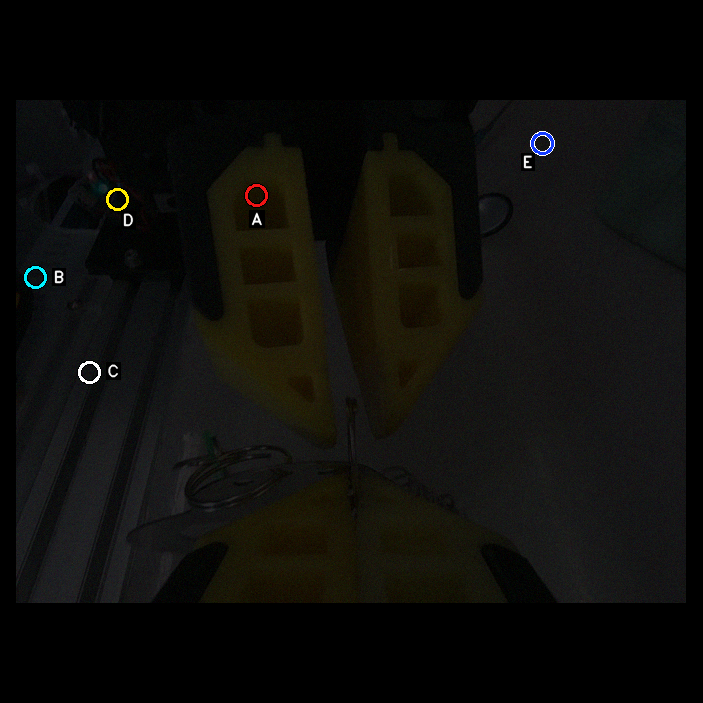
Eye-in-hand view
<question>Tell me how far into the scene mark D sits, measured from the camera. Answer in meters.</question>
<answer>0.323 m</answer>
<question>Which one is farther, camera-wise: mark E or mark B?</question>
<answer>mark E</answer>
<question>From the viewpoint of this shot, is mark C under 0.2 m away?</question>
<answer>no</answer>
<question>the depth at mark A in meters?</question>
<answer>0.086 m</answer>
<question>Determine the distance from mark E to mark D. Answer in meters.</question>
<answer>0.429 m</answer>
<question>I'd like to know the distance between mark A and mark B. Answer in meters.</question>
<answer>0.290 m</answer>
